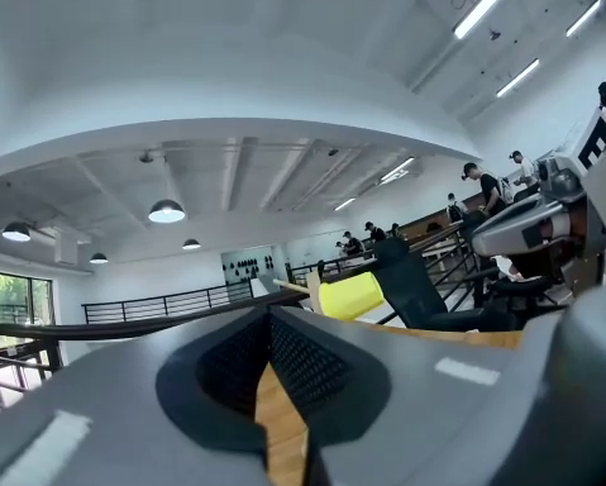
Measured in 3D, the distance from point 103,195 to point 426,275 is 18.4 ft.
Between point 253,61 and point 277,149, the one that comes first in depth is point 253,61.
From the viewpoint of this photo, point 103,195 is 9.0 ft away.
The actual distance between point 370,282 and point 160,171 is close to 14.2 ft.
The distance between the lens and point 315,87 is 4.9 ft.
